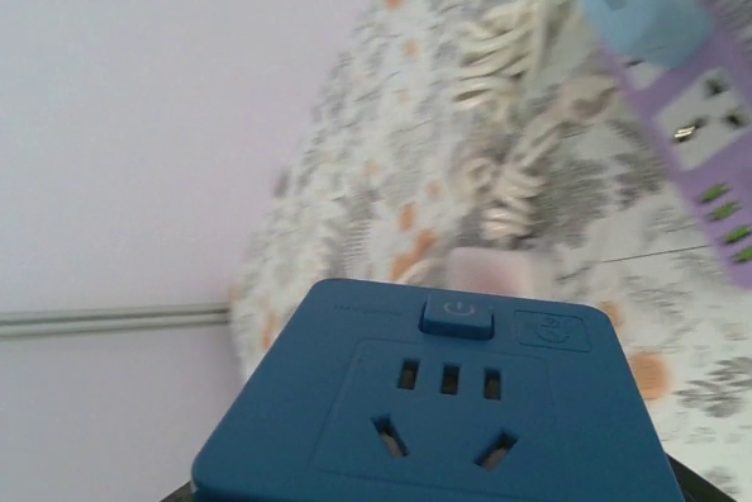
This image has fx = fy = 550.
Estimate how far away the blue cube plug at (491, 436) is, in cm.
7.6
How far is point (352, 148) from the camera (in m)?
0.56
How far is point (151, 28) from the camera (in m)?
0.48
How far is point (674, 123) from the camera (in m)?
0.26
